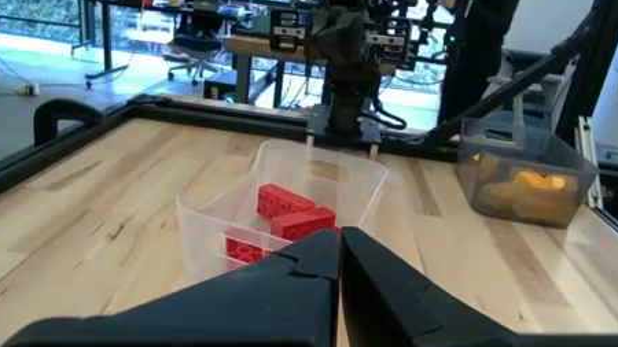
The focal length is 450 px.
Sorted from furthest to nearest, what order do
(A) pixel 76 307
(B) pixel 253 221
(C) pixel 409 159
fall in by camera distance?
1. (C) pixel 409 159
2. (B) pixel 253 221
3. (A) pixel 76 307

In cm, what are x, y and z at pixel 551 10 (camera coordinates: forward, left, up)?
(417.1, -226.3, 152.7)

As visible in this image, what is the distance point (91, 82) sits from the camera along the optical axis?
3.86 metres

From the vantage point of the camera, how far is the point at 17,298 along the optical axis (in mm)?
325

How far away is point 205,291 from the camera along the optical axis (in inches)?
2.42

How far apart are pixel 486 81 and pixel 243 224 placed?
6.476ft

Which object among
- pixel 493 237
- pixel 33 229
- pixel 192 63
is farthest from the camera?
pixel 192 63

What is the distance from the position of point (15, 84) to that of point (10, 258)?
4.02m

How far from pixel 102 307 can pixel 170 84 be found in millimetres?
3938

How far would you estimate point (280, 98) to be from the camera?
3.14 m

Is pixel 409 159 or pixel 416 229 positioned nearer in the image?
pixel 416 229

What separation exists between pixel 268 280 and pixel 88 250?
382 mm

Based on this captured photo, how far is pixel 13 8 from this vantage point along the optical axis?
14.191ft

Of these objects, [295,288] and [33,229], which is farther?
[33,229]

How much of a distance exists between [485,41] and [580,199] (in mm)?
1691

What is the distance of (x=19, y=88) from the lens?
345.2 centimetres

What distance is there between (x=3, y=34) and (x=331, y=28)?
5.18 m

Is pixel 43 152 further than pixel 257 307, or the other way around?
pixel 43 152

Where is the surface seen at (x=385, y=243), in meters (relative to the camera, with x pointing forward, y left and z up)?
(0.481, -0.082, -0.075)

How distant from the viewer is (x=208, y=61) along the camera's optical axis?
13.295 feet

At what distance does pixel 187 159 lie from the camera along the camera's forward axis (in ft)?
2.04

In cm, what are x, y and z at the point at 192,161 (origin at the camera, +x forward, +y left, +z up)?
(61.7, 16.2, 1.7)

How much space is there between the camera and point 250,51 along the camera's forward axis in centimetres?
198.2
